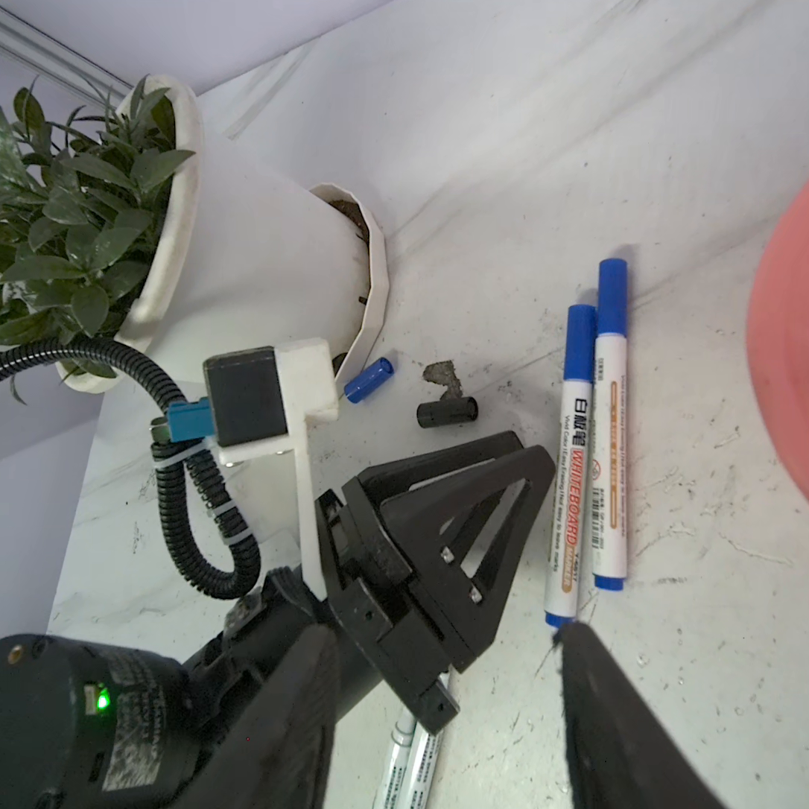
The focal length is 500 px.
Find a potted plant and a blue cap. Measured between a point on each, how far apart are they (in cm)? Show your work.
Potted plant: pixel (94, 214), depth ≈ 22.1 cm
Blue cap: pixel (580, 313), depth ≈ 23.8 cm
Offset in the image plane ≈ 22.3 cm
Depth offset = 23.8 - 22.1 = 1.7 cm
Straight-line distance = √(offset in the image plane² + depth offset²) = √(22.3² + 1.7²) = 22.4 cm
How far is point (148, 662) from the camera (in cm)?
16.8
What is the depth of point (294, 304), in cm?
29.6
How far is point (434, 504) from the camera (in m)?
0.195
